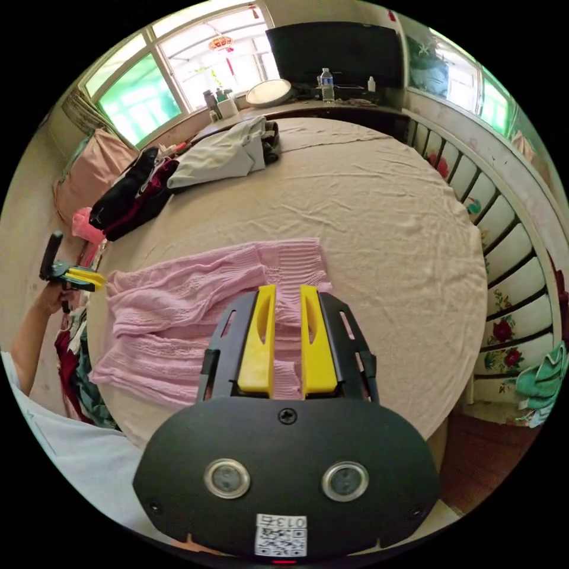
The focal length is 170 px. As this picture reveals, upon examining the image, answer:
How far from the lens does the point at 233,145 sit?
0.33 m

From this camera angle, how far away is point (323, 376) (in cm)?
6.2

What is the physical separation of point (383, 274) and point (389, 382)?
143mm

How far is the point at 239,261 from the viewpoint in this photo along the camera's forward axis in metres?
0.23

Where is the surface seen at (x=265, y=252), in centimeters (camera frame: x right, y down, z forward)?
(-2.8, -5.0, 23.2)

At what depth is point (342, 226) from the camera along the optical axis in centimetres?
25.0

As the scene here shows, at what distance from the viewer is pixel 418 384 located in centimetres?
14.7

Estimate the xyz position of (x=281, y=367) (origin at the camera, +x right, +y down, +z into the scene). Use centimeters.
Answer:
(-0.5, 8.2, 16.2)

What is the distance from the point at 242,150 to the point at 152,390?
53.6 centimetres

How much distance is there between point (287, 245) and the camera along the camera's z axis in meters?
0.23

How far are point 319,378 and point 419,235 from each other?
29.5cm

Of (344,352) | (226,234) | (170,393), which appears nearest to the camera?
(344,352)

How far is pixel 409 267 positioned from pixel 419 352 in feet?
0.40

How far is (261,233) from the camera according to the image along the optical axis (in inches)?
10.77

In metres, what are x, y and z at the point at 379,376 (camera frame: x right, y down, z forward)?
(0.111, 0.104, 0.163)

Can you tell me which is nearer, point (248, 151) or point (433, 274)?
point (433, 274)

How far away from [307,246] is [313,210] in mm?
94

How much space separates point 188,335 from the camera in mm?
212

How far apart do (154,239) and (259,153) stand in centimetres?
34.9

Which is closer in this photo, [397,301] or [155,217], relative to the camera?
[397,301]

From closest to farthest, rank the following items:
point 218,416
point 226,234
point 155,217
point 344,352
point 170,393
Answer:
point 218,416
point 344,352
point 170,393
point 226,234
point 155,217

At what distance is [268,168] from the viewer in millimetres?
357

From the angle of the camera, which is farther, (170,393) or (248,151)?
(248,151)
